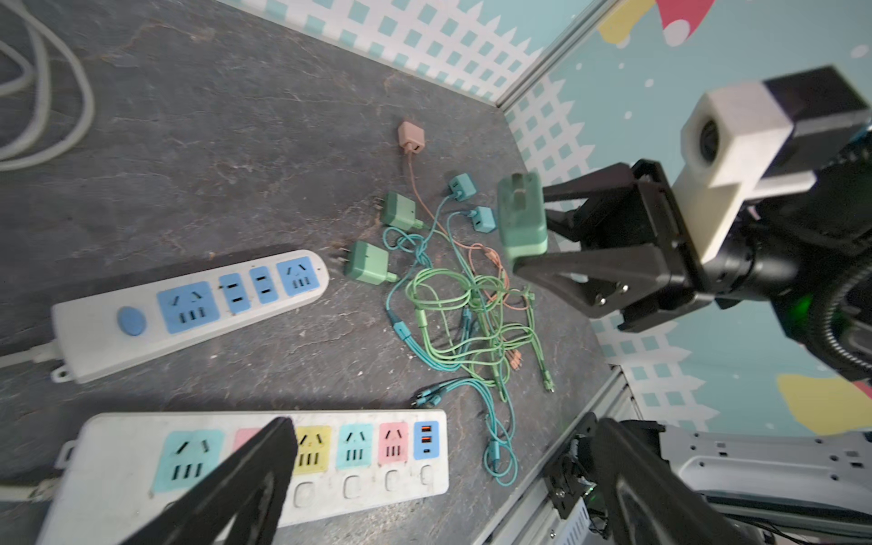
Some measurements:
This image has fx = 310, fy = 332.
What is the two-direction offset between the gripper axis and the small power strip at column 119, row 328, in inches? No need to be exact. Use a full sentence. To line the gripper up with the small power strip at column 119, row 328 in its own frame, it should move 9 in left and 2 in down.
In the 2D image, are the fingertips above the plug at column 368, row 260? No.
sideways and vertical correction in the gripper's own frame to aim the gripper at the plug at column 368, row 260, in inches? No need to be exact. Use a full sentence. The in-plane displacement from the gripper axis to the plug at column 368, row 260 amounts to 3 in left and 3 in down.
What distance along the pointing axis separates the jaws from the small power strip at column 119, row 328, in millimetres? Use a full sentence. Only counting the approach direction, the small power strip at column 119, row 328 is forward of the fingertip plane by 119 mm.
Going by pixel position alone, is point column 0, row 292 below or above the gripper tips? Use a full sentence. In the picture, point column 0, row 292 is above the gripper tips.
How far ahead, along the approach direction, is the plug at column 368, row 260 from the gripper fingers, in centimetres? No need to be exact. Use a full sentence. Along the tool axis, the plug at column 368, row 260 sits beyond the tool tip by 28 cm.
